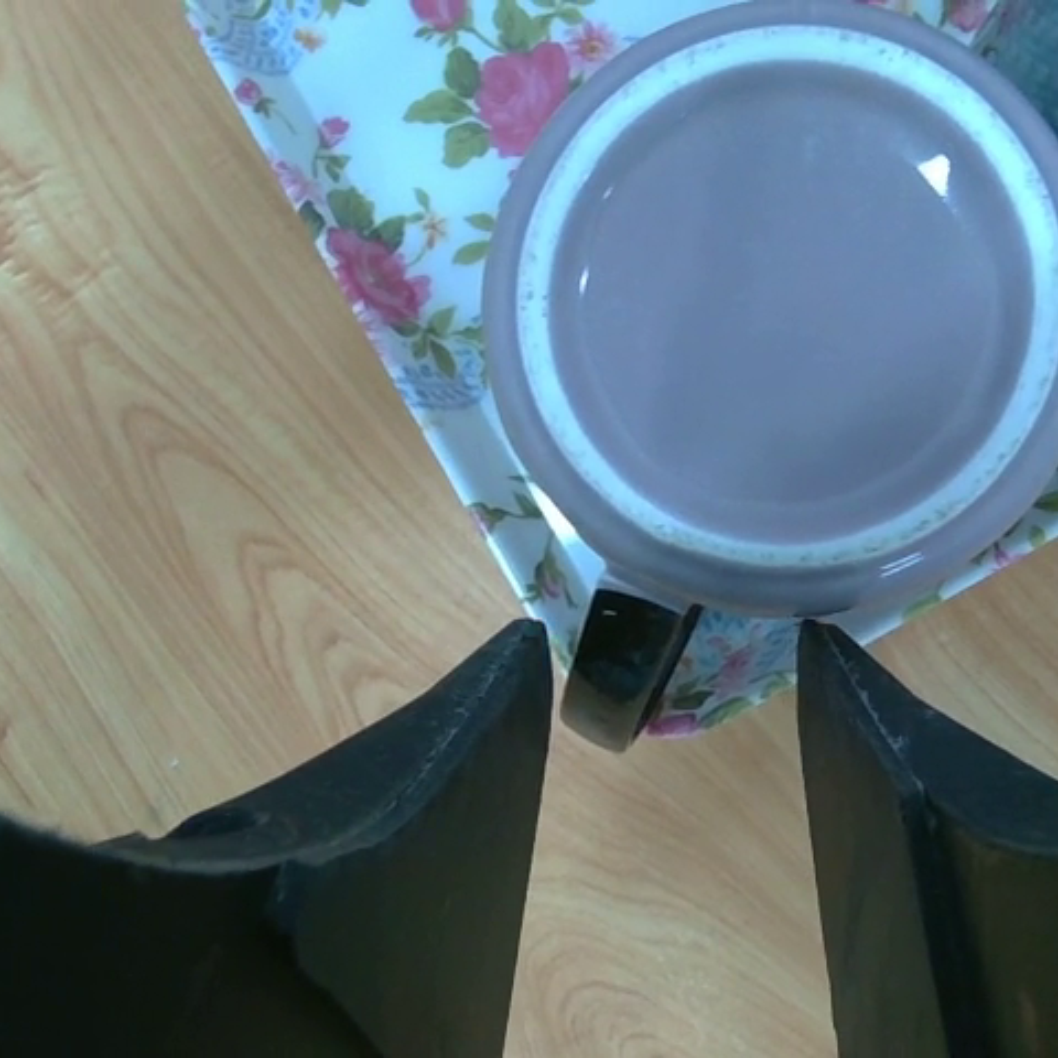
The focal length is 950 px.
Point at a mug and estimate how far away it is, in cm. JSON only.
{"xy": [796, 276], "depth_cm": 12.1}
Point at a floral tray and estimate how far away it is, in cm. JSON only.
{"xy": [393, 98], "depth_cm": 21.3}
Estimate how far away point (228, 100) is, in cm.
22.1
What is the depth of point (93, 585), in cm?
22.6
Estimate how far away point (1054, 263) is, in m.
0.12
